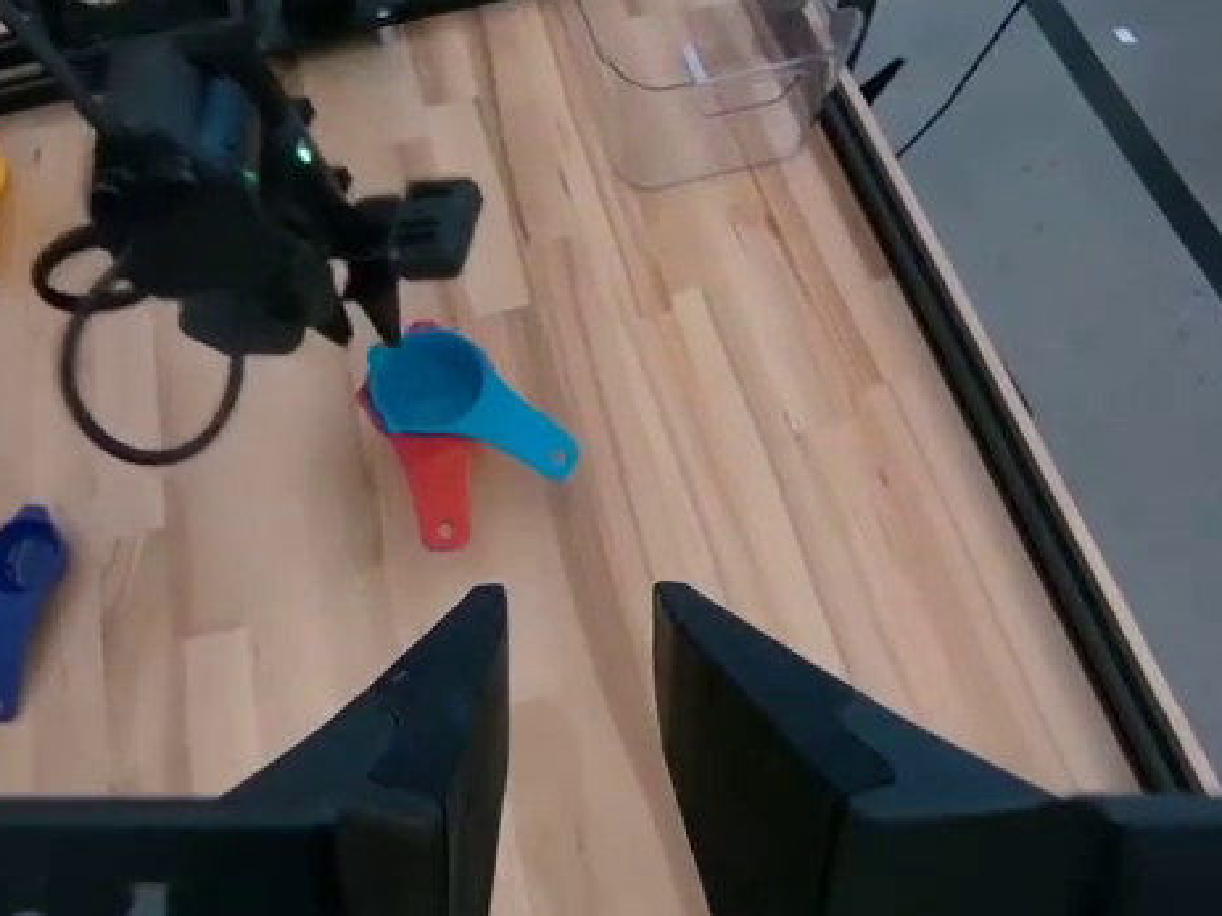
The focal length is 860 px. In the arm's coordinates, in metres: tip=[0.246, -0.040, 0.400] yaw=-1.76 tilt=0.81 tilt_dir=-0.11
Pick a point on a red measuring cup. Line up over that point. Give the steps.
Red measuring cup: at (436, 479)
Where the gripper would land: (591, 823)
Error right in the picture ≈ -0.083 m
Error up in the picture ≈ 0.186 m
Picture right, in the arm's axes = (cos(yaw), sin(yaw)) = (cos(-1.76), sin(-1.76)) = (-0.188, -0.982)
Picture up, in the arm's axes = (-sin(yaw), cos(yaw)) = (0.982, -0.188)
Move = error right × picture right + error up × picture up = -0.083 × (-0.188, -0.982) + 0.186 × (0.982, -0.188) = (0.198, 0.047) m
Target = tip + move = (0.246, -0.040) + (0.198, 0.047) = (0.444, 0.007) m
Length of the move = √(0.198² + 0.047²) = 0.204 m
Already lined up (within 0.02 m)? 0.204 ≥ 0.02, so no
